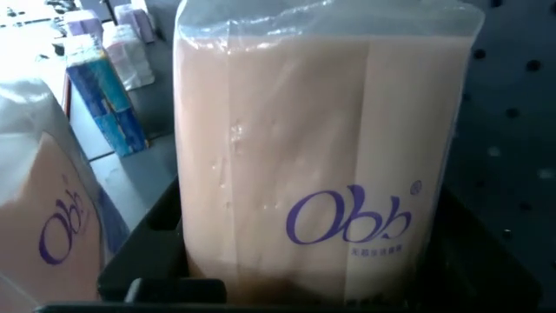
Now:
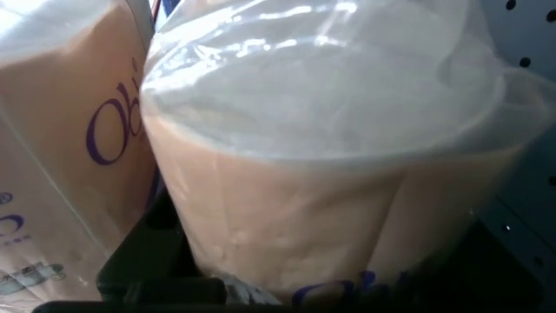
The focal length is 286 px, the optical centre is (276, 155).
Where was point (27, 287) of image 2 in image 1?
out of view
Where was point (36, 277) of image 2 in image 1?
out of view
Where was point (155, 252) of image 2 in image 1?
on the gripper
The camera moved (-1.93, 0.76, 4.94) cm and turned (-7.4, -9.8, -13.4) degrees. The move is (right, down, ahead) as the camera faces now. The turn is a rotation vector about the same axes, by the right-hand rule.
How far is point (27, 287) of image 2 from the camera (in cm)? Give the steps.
Match in image 1: out of view, so can't triangulate
Depth: about 9.6 cm
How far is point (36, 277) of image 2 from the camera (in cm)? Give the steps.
Match in image 1: out of view, so can't triangulate
Depth: about 9.4 cm
